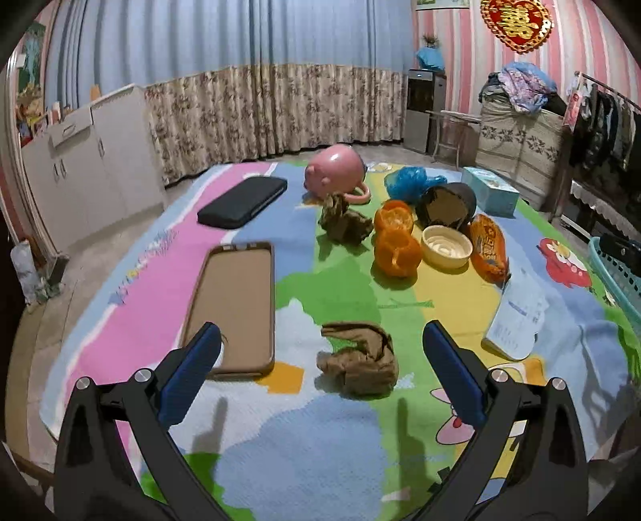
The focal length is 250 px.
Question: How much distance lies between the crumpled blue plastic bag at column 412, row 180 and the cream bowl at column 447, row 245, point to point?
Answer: 4.3 inches

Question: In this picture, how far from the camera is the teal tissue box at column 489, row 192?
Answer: 12.8 inches

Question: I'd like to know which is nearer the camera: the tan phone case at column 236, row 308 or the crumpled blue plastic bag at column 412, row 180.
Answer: the tan phone case

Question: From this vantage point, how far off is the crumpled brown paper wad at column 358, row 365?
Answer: 4.9 inches

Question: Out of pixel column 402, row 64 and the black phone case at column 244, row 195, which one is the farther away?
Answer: pixel column 402, row 64

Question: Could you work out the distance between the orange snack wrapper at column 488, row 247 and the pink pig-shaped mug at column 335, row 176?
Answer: 9.0 inches

